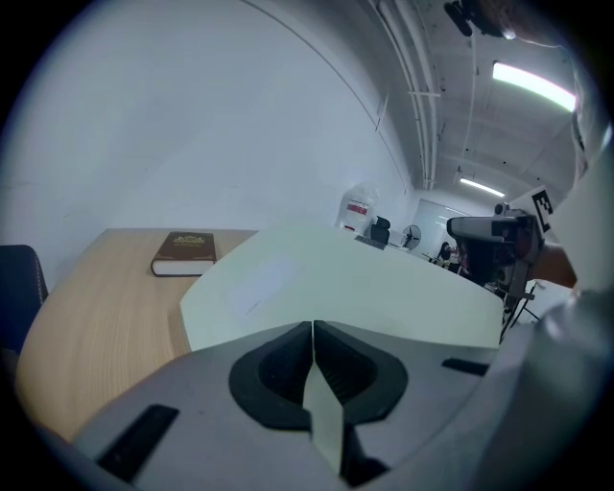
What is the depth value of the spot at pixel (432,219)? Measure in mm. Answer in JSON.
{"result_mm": 3625}
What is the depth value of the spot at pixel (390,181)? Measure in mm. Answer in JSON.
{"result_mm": 2191}
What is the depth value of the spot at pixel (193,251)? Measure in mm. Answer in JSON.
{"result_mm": 332}
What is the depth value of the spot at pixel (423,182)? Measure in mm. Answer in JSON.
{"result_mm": 3294}
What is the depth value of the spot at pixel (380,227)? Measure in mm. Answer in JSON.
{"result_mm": 2066}
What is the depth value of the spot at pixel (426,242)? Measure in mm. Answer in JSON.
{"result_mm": 3727}
